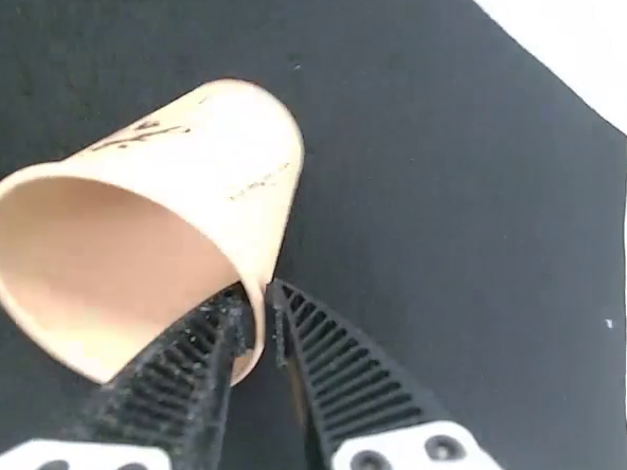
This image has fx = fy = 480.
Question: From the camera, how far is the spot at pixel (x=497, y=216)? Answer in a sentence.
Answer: The camera is separated from the spot at pixel (x=497, y=216) by 336 mm.

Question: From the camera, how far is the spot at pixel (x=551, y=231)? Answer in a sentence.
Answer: The camera is separated from the spot at pixel (x=551, y=231) by 370 mm.

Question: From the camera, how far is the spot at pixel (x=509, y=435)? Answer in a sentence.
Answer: The camera is separated from the spot at pixel (x=509, y=435) by 309 mm.

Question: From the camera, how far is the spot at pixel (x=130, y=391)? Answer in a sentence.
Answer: The camera is separated from the spot at pixel (x=130, y=391) by 91 mm.

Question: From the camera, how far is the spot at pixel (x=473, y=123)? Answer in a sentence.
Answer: The camera is separated from the spot at pixel (x=473, y=123) by 337 mm.

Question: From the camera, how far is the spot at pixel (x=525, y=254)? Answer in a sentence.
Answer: The camera is separated from the spot at pixel (x=525, y=254) by 347 mm.

